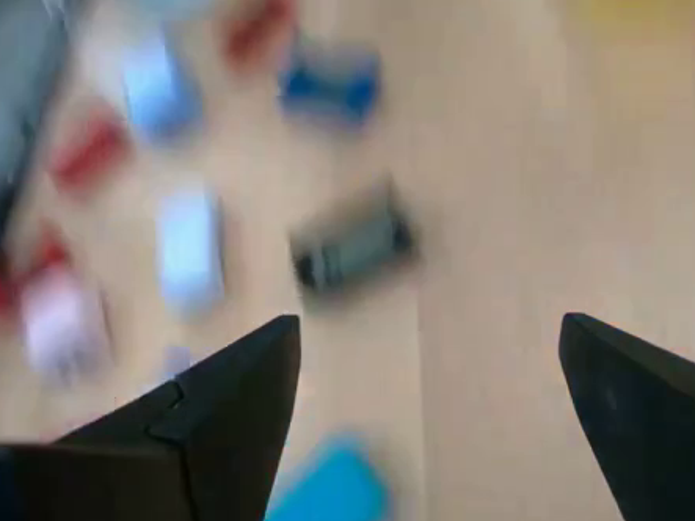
What distance is the spot at <480, 317> from the camera at? 8.7 inches
distance camera the spot at <540, 432> 7.7 inches
Who's closer to the camera, the spot at <338, 322> or the spot at <410, 499>? the spot at <410, 499>
Could you estimate how far the spot at <462, 79> is from the camera? 10.7 inches
For this image, determine the depth of the spot at <669, 325>. 7.4 inches
Estimate the distance from the camera to the spot at <614, 333>. 3.5 inches
Estimate how far the spot at <462, 79> lies from the spot at <410, 499> in the physical scene. 8.3 inches
distance the spot at <669, 325> and the spot at <614, 333> 4.9 inches
